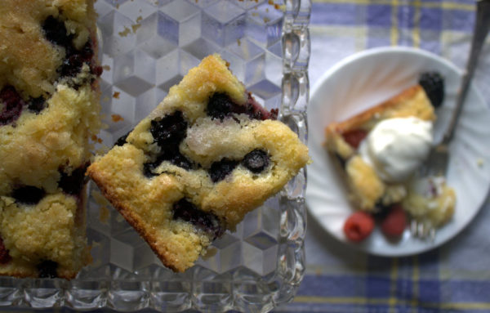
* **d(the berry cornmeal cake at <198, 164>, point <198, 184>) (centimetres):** 1.0
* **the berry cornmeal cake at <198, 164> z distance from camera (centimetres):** 34.0
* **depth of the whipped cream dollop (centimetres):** 45.6
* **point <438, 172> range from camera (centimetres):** 48.3
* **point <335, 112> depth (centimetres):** 47.1
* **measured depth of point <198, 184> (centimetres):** 33.6
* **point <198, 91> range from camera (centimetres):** 33.6
